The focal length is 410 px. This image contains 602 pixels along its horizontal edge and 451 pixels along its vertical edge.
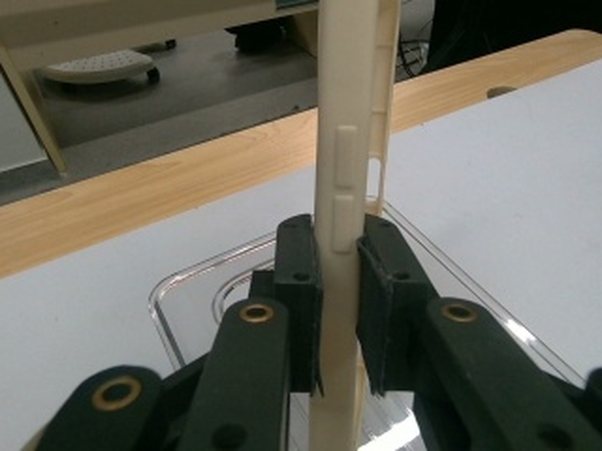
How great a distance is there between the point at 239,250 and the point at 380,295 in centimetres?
17.7

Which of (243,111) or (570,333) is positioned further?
(243,111)

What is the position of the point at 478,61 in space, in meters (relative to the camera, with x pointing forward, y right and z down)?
(0.485, 0.210, -0.195)

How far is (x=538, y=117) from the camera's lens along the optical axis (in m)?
0.360

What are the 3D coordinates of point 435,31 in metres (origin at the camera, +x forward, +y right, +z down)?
(1.388, 0.455, -0.662)

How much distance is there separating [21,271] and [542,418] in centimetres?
29.3

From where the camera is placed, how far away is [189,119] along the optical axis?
4.930 feet

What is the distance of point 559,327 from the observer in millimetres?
216

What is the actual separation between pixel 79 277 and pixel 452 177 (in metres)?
0.257

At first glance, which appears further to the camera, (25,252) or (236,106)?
(236,106)

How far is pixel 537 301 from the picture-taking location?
0.227 meters

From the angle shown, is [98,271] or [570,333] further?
[98,271]

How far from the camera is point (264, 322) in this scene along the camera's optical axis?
2.79 inches

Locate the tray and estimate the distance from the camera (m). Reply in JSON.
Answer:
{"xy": [204, 282], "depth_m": 0.232}

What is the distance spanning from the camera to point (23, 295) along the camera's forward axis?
22.4cm

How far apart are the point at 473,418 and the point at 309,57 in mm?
1965

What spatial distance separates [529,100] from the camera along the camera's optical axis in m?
0.380

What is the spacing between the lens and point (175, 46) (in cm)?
193.0
